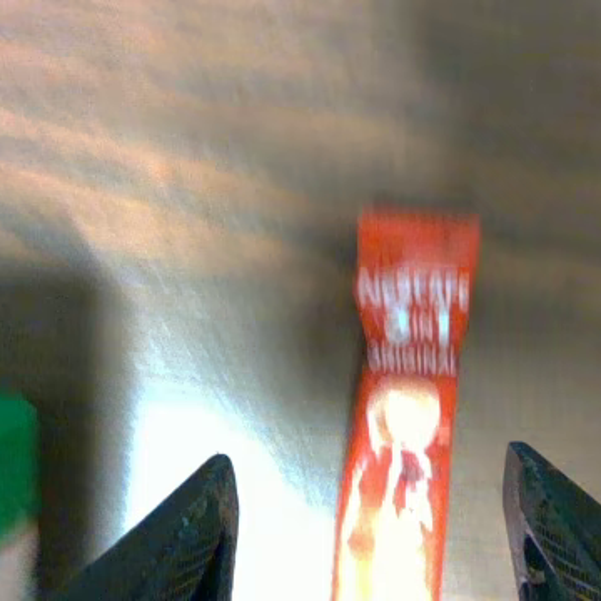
> How much more forward travel do the fingers need to be level with the stick at (404, 401)? Use millimetres.
44
> In this picture, the stick at (404, 401) is left of the gripper or right?
right
